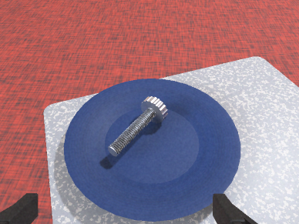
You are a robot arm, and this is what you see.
Find the difference in distance from the camera, the plate near <158, 157> versus point <209, 198>. I need it in millimeters. Leave out the unit.
39
Seen from the camera, which is farther off, point <285, 7> or the bolt near <150, 113>?
point <285, 7>
i need the depth for point <235, 108>
I need it in millimeters. Leave out the unit.
290
